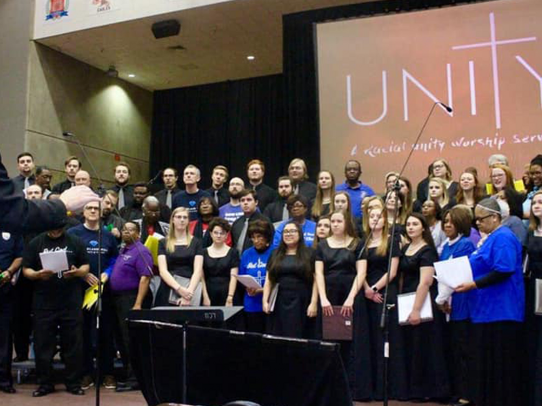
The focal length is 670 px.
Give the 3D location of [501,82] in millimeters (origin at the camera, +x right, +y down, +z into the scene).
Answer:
(2798, -1464, 8184)

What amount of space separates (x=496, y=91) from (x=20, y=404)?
20.8 ft

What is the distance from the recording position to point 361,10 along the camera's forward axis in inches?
370

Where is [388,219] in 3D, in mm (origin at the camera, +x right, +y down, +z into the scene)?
(1018, 145, 5815)

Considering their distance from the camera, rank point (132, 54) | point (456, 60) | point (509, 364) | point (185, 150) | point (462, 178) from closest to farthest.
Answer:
point (509, 364) < point (462, 178) < point (456, 60) < point (132, 54) < point (185, 150)

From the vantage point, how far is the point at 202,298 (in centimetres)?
564

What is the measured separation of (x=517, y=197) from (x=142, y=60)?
7.96 meters

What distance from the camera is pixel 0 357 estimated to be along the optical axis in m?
5.56

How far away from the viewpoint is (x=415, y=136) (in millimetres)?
8315

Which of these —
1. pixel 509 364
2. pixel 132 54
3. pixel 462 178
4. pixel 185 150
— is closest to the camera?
pixel 509 364

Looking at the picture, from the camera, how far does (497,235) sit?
4680mm

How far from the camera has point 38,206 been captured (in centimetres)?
190

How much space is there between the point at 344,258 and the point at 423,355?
959 mm

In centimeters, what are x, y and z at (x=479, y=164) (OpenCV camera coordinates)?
(249, -46, 803)

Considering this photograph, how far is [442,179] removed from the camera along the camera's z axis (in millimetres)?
6335

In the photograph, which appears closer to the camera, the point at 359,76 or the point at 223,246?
the point at 223,246

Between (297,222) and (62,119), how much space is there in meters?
6.20

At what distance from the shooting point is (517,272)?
467 cm

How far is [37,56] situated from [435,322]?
7946 millimetres

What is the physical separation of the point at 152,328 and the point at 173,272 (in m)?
2.16

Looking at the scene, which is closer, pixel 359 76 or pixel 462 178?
pixel 462 178

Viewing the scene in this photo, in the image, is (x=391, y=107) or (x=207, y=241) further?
(x=391, y=107)

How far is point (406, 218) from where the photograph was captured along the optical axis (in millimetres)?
5517
